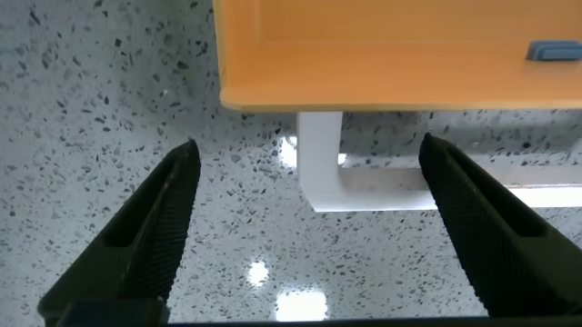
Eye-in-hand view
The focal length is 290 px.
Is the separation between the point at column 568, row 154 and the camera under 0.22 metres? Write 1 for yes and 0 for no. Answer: 1
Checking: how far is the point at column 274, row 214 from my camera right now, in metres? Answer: 0.16 metres.
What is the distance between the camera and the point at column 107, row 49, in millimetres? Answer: 118 millimetres.
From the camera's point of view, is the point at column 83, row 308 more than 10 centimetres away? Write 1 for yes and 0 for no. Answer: 0
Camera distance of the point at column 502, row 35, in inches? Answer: 5 inches.
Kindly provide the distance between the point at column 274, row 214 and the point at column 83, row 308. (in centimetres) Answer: 11 centimetres.
